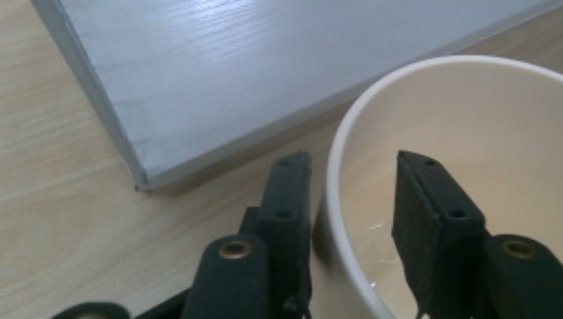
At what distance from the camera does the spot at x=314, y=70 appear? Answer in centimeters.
about 19.9 centimeters
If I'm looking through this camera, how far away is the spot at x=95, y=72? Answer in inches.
about 7.6 inches
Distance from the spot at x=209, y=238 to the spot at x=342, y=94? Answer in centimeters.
about 9.2 centimeters
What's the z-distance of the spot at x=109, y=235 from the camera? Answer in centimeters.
about 16.6 centimeters
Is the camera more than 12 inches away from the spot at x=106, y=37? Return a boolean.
false
